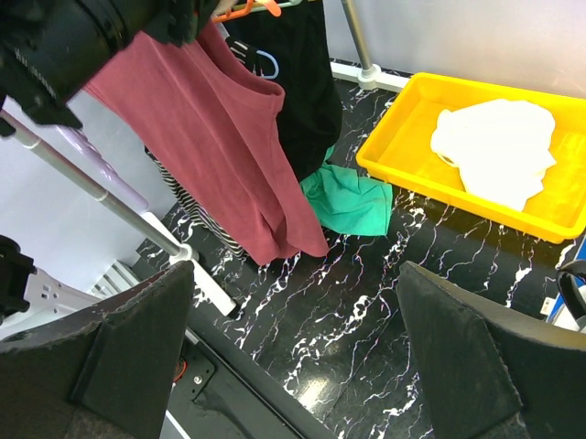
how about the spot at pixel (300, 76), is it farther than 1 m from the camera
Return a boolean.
False

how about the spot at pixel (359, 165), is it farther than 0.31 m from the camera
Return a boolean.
True

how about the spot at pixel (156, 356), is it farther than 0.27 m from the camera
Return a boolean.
False

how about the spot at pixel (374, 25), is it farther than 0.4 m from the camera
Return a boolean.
True

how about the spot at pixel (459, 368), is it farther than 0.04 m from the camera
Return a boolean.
True

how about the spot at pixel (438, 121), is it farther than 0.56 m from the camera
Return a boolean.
True

